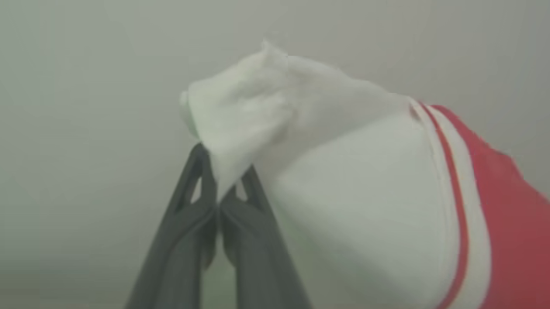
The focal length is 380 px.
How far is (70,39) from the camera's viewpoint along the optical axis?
33.1 cm

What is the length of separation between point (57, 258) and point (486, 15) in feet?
1.693

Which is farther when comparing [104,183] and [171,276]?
[104,183]

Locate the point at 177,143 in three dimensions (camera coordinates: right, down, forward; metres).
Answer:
(-0.099, -0.011, 0.380)

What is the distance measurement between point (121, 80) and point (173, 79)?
0.051 metres

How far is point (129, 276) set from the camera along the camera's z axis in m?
0.448

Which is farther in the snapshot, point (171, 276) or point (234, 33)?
point (234, 33)

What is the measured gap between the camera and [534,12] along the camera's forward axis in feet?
1.148

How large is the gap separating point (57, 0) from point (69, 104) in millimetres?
99

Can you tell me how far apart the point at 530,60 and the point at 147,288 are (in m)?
0.415

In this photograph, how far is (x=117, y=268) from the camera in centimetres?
44.2

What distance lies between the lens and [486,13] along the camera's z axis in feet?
1.139

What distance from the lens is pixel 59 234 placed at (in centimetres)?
42.0

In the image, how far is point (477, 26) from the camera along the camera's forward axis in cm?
35.2

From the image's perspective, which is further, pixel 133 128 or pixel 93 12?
pixel 133 128

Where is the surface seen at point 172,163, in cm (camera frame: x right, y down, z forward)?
(-10.6, 0.9, 39.0)

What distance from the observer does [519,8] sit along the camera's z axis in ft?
1.141

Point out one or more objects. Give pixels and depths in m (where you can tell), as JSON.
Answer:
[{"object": "white sleeve", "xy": [363, 207]}, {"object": "plain pale wall", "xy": [52, 12], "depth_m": 0.319}]
